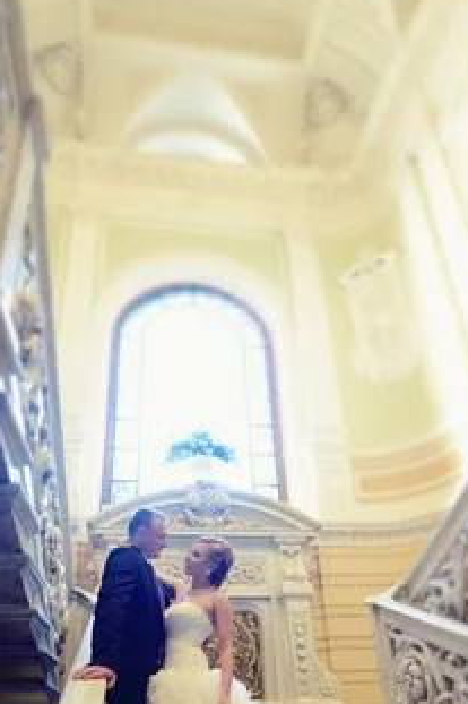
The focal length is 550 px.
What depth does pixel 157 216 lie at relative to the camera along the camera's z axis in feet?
31.3

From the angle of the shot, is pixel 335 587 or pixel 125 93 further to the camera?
pixel 125 93

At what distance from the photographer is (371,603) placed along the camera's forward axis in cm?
350

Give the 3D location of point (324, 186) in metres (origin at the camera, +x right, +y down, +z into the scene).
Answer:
(1.51, -2.63, 10.14)

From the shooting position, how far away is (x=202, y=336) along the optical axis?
855 centimetres

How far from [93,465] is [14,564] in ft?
15.5

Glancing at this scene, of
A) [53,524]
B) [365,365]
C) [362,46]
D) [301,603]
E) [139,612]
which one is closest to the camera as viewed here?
[139,612]

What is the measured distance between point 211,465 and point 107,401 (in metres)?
1.89

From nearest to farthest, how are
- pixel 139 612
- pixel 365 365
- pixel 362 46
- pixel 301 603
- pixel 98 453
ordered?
pixel 139 612
pixel 301 603
pixel 98 453
pixel 365 365
pixel 362 46

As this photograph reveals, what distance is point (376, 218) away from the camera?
980 cm

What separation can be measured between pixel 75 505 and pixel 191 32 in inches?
340

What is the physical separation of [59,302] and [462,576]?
661 centimetres

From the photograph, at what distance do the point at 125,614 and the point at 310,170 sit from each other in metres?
9.39

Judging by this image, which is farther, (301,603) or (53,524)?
(301,603)

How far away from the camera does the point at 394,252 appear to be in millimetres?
9102

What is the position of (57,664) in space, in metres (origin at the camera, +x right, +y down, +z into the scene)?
(-0.99, 1.75, 2.81)

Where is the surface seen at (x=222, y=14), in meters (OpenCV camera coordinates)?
(-0.21, -5.62, 11.04)

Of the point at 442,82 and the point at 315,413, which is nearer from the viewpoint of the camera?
the point at 315,413

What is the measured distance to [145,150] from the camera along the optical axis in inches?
411

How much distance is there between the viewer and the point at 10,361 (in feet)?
5.43

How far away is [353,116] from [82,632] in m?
10.1

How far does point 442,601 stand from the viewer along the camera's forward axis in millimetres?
2947

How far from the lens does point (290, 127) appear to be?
36.2 ft
